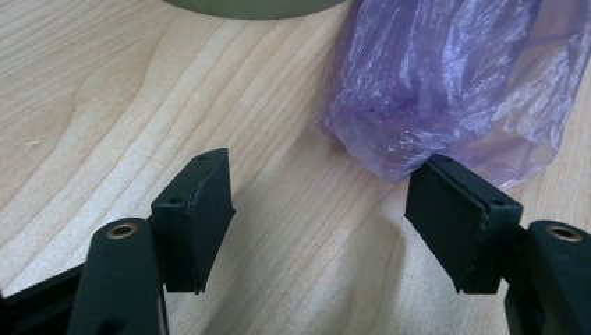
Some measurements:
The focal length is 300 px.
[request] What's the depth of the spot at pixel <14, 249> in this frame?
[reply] ~9.4cm.
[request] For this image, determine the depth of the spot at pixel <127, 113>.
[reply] ~12.2cm.
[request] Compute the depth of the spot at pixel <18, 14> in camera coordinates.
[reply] ~14.1cm.
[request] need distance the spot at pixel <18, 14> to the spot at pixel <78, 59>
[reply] ~4.2cm.
